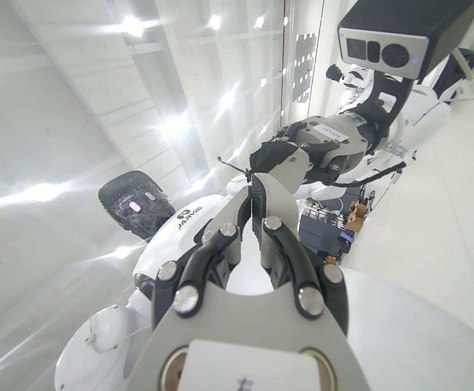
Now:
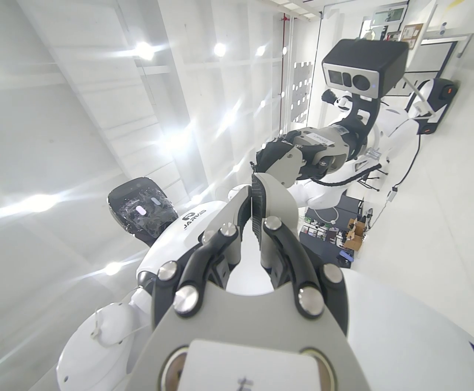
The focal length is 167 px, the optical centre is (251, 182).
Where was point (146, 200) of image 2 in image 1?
[139, 195]
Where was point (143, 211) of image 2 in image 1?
[137, 208]
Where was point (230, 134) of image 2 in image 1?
[230, 117]
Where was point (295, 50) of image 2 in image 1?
[297, 19]
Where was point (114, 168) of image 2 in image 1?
[113, 156]
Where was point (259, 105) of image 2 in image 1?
[259, 84]
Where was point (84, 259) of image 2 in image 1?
[94, 245]
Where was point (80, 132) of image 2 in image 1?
[74, 119]
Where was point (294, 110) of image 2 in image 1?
[296, 89]
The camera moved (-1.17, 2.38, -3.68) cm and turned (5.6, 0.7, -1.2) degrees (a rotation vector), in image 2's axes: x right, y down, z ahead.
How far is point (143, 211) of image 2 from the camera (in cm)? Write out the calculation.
Match in image 1: (137, 208)
Lens distortion: small
Corrected for the turn = (137, 208) rotated by (-5.6, -0.7, 1.2) degrees = (131, 223)
Shift in x = 131 - 143 = -12 px
Pixels from centre = 131 - 251 = -120 px
Depth = (focal length * move right - pixels from centre * move ahead) / shift = (167 * (-1.17) - (-120) * (-3.68)) / (-12) = (-195.39 - 441.6) / (-12) = -636.99 / (-12) = 53.1 cm
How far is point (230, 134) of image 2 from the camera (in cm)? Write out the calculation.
Match in image 1: (230, 117)
Lens distortion: small
Corrected for the turn = (230, 117) rotated by (-5.6, -0.7, 1.2) degrees = (230, 135)
Shift in y = 135 - 134 = 1 px, too small to triangulate
Depth by eye: about 560.6 cm
